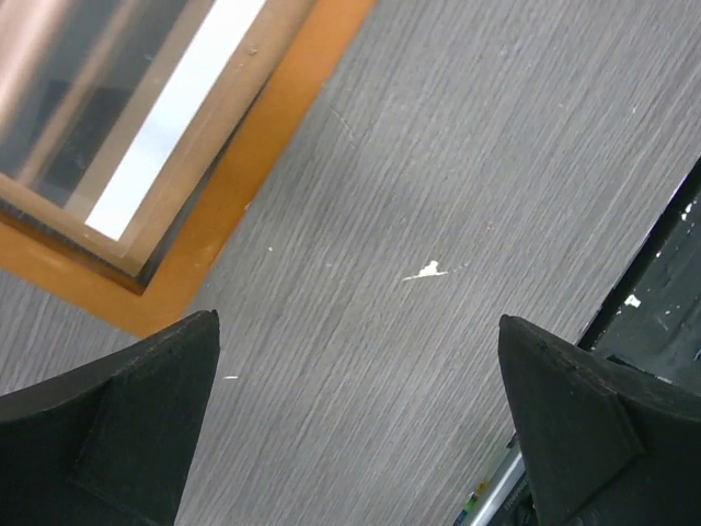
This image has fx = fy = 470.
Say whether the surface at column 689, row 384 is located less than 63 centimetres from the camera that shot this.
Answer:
Yep.
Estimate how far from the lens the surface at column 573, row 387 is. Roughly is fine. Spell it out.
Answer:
Nine centimetres.
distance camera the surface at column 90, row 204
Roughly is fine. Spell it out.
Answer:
Twenty-three centimetres.
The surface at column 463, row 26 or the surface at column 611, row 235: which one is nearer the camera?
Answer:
The surface at column 463, row 26.
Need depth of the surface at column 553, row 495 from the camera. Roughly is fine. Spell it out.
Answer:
Ten centimetres.
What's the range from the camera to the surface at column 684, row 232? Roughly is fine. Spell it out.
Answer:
Twenty-five centimetres.
